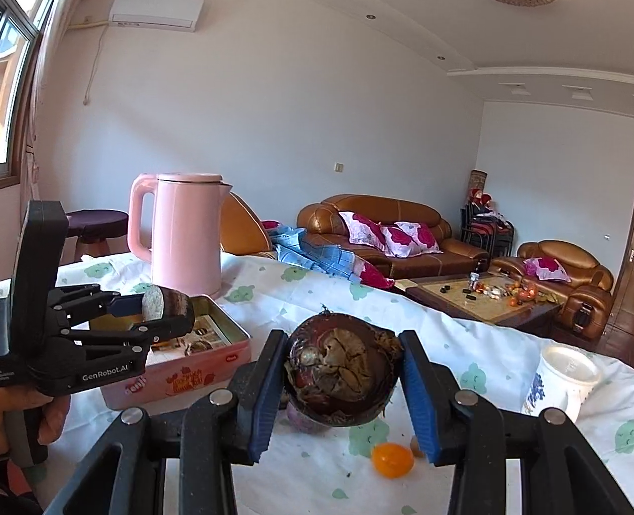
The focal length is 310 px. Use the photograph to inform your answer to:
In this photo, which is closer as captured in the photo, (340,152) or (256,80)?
(256,80)

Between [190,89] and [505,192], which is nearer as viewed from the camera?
[190,89]

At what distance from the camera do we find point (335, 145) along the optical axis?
299.9 cm

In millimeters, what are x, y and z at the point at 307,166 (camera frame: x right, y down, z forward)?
(-98, -886, 2911)

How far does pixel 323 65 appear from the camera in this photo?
2.659 meters

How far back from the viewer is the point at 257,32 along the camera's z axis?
2.244m

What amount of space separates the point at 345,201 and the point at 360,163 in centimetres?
55.2

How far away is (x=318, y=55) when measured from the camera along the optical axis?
8.541ft

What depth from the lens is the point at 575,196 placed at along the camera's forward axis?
2.903 metres

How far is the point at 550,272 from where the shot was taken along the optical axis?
2587 mm

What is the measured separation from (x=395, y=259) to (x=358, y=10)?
2.593 meters

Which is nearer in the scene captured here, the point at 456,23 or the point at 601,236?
the point at 456,23

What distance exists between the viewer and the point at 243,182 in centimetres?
265.1

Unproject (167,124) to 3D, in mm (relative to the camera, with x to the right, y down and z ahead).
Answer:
(-1246, -1079, 2158)

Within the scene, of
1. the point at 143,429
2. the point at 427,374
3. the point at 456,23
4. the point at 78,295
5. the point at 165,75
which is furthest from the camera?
the point at 456,23

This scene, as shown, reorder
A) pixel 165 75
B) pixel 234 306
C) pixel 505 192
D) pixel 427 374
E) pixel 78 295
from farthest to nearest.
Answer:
1. pixel 505 192
2. pixel 165 75
3. pixel 234 306
4. pixel 78 295
5. pixel 427 374

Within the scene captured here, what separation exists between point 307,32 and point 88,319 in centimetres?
319.5

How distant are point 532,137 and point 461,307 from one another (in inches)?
139.46

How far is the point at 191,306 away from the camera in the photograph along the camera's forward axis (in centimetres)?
24.5

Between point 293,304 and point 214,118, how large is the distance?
2.355 metres

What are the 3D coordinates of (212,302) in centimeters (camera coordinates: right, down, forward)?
(-15.9, 6.8, 44.6)

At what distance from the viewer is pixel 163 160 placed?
2.229 meters

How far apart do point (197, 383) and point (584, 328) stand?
127.88 inches
